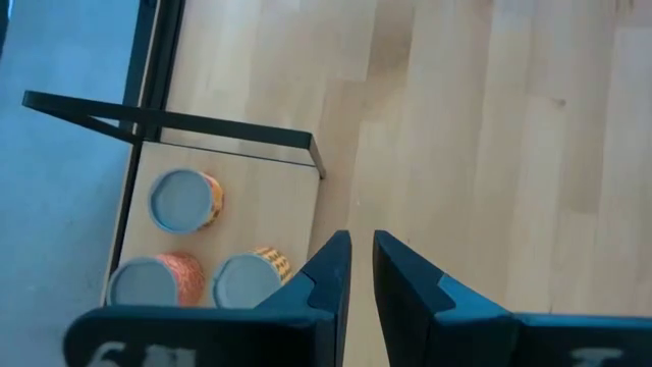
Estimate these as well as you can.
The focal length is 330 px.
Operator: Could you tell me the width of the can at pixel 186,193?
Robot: 0.07 metres
